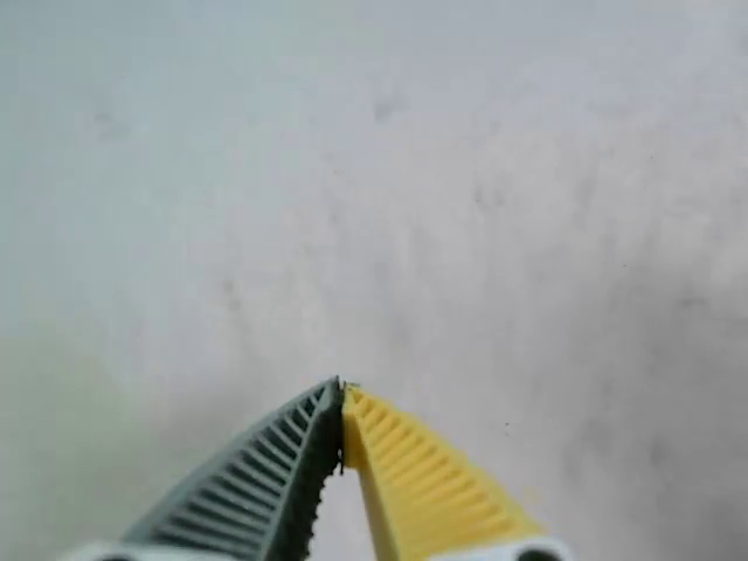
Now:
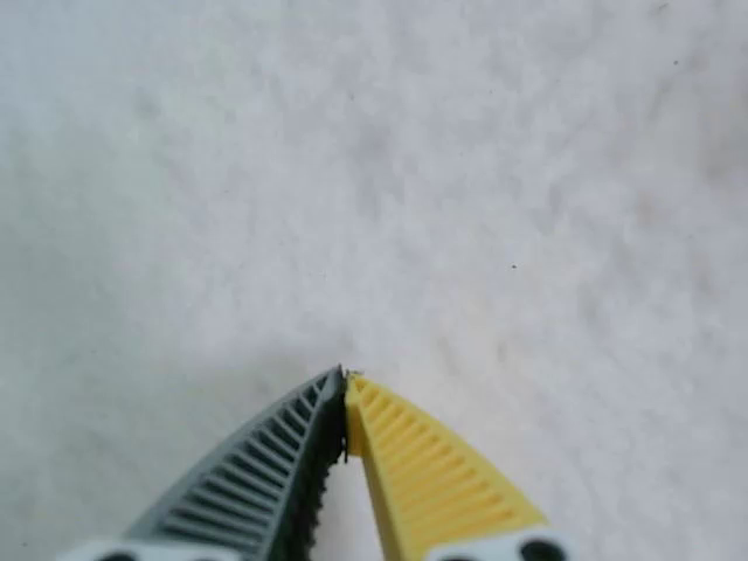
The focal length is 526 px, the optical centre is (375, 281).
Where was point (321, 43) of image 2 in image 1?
[362, 244]
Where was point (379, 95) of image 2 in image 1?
[404, 282]
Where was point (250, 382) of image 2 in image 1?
hidden
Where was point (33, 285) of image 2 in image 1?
[131, 424]
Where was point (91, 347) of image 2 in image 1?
[173, 476]
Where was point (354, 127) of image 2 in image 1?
[385, 305]
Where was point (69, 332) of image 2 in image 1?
[156, 463]
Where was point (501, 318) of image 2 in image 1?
[502, 458]
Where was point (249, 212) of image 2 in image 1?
[303, 368]
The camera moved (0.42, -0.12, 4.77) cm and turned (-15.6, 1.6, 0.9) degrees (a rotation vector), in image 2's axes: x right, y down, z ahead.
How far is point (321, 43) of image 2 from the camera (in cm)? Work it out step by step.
Same point in image 1: (362, 244)
Lens distortion: small
With the camera's turn undone = (362, 244) rotated by (15.6, -1.6, -0.9) degrees = (344, 94)
Disparity in y = 94 - 43 = 51 px
Pixels from centre = 94 - 281 = -187 px
Depth = (focal length * move down - pixels from centre * move ahead) / disparity = (526 * (-0.12) - (-187) * 4.77) / 51 = (-63.12 - (-891.99)) / 51 = 828.87 / 51 = 16.3 cm
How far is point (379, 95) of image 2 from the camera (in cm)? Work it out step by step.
Same point in image 1: (404, 282)
Lens distortion: small
With the camera's turn undone = (404, 282) rotated by (15.6, -1.6, -0.9) degrees = (389, 135)
Disparity in y = 135 - 95 = 40 px
Pixels from centre = 135 - 281 = -146 px
Depth = (focal length * move down - pixels from centre * move ahead) / disparity = (526 * (-0.12) - (-146) * 4.77) / 40 = (-63.12 - (-696.42)) / 40 = 633.3 / 40 = 15.8 cm
